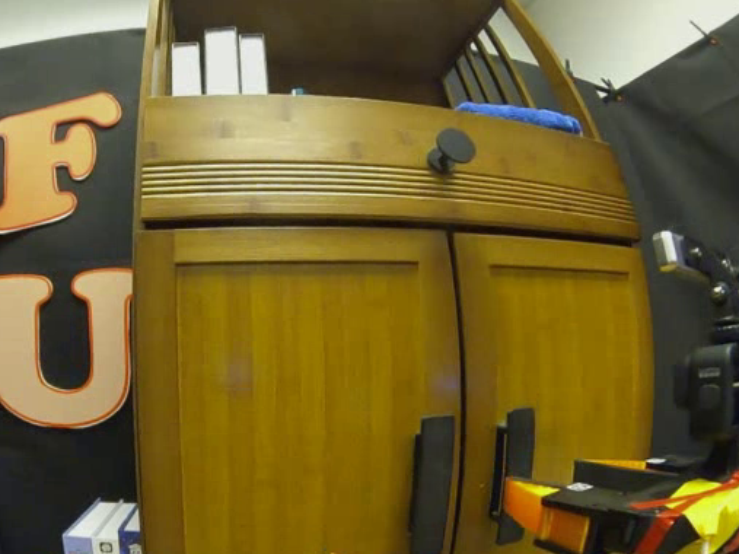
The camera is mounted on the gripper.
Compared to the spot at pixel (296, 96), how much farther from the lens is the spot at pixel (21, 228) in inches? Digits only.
9.3

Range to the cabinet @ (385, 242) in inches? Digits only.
16.2

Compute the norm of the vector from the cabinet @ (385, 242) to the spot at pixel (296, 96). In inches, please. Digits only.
7.3

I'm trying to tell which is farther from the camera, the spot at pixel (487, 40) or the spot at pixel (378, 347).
spot at pixel (487, 40)

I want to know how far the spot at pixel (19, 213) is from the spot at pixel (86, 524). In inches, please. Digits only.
25.2

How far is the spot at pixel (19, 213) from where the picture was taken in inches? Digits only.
26.5

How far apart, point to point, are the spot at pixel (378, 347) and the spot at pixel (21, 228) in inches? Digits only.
27.8

